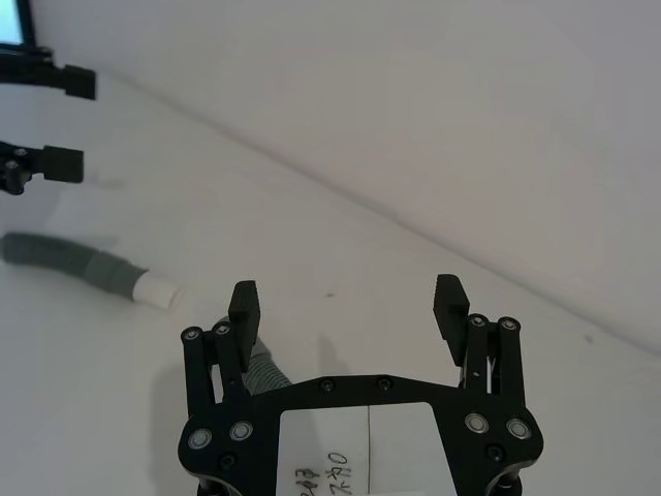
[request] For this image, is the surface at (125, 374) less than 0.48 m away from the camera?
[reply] Yes.
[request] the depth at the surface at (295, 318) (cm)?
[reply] 36.5 cm.
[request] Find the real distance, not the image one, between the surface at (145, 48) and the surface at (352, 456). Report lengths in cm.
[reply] 64.3 cm.
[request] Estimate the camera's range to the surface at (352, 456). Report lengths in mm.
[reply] 95 mm.
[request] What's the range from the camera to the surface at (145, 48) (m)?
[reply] 0.572 m.
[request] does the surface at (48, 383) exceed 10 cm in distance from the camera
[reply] Yes.
